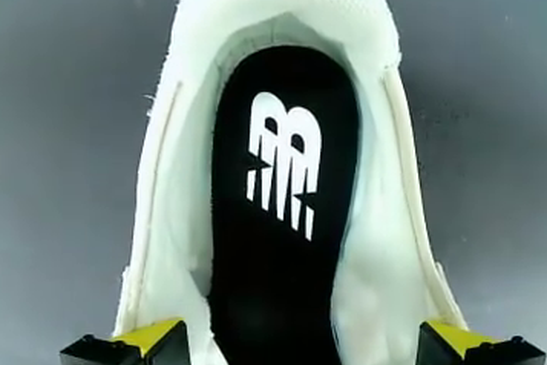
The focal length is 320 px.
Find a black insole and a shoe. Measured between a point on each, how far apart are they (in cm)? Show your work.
Black insole: at (285, 137), depth ≈ 12.3 cm
Shoe: at (281, 240), depth ≈ 13.5 cm
Gap across the image ≈ 4.1 cm
Depth gap = 13.5 - 12.3 = 1.2 cm
Total distance = √(gap across the image² + depth gap²) = √(4.1² + 1.2²) = 4.3 cm
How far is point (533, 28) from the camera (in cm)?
16.2
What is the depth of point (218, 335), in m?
0.143
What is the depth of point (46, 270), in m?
0.163
